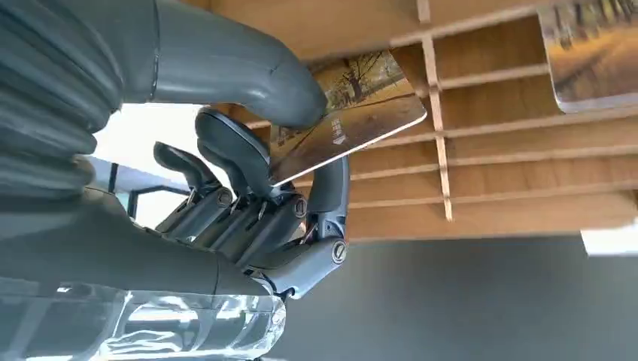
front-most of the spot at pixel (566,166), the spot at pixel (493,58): the spot at pixel (493,58)
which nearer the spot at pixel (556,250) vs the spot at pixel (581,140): the spot at pixel (581,140)
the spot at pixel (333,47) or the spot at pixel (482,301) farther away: the spot at pixel (482,301)
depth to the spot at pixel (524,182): 0.176 metres
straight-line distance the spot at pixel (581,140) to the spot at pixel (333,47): 0.122 metres
